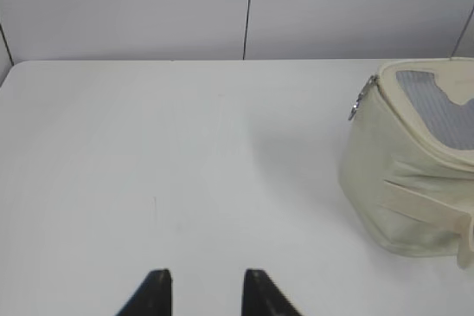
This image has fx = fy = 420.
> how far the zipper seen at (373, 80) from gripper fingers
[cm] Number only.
35.5
